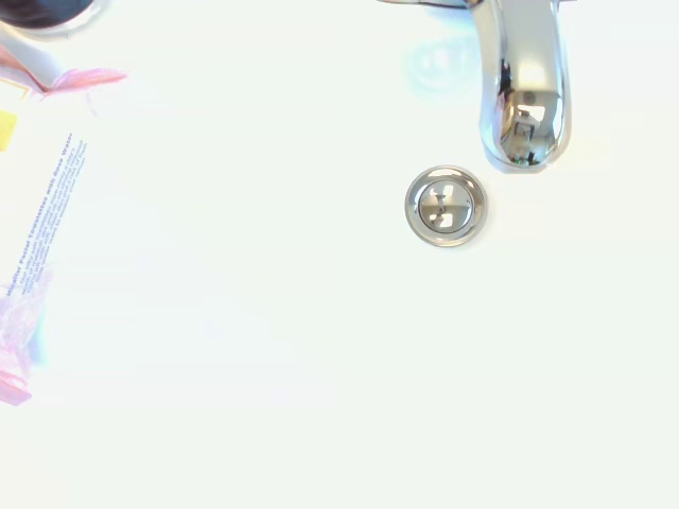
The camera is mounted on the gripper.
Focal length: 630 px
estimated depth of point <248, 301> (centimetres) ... 47.9
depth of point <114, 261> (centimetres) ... 48.9
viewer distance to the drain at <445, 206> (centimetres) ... 46.2
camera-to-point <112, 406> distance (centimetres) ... 48.4
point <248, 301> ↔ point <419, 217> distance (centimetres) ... 14.2
